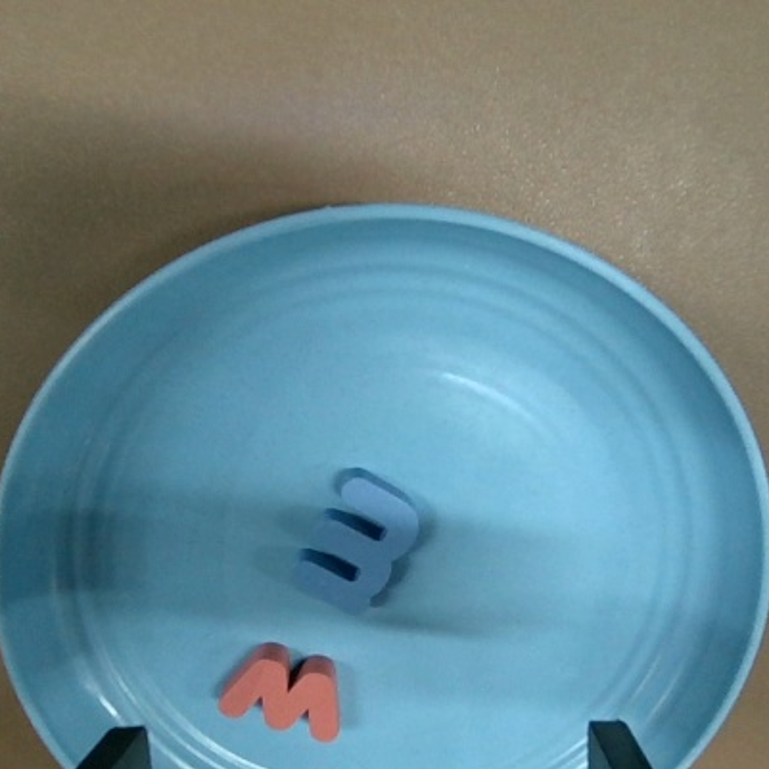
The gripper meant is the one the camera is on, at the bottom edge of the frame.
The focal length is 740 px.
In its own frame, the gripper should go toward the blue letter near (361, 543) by 0.4 centimetres to the left and 3.5 centimetres up.
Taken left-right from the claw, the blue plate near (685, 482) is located 8.2 centimetres to the right.
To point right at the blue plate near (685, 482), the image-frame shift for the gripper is up.
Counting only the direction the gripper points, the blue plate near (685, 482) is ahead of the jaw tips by 4.0 centimetres.
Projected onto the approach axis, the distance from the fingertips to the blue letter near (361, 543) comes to 3.6 centimetres.
